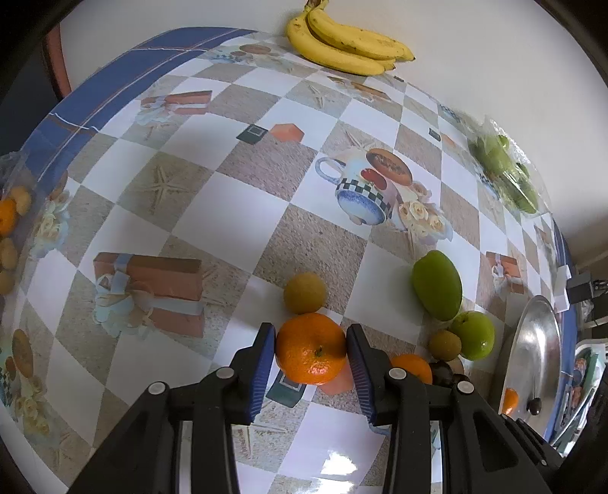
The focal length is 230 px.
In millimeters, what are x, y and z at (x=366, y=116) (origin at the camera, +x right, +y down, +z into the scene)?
(68, -175, 224)

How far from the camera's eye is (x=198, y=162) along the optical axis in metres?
0.162

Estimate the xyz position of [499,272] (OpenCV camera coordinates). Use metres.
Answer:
(0.227, 0.006, 0.209)

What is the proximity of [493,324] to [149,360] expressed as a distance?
1.017ft

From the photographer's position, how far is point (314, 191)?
0.177m

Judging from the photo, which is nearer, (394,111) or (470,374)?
(470,374)

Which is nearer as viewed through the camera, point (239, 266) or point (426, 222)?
point (239, 266)

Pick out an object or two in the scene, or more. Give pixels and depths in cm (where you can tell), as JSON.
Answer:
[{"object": "checkered tablecloth", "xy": [213, 212], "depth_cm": 15.4}, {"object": "green mango", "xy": [436, 285], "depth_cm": 14.7}, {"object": "metal tray", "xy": [539, 342]}, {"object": "small yellow-brown fruit", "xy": [304, 293], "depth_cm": 13.2}]

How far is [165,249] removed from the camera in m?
0.139

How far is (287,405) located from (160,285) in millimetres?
113

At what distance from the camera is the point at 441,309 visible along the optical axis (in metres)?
0.150

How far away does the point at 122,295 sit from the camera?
12.2 cm

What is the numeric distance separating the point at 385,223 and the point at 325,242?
0.058 metres

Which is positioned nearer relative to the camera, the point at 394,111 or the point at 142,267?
the point at 142,267

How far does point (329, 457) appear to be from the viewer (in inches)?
4.78

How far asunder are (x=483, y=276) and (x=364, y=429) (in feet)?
0.636

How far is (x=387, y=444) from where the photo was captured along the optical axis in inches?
5.17

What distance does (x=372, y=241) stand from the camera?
0.582ft
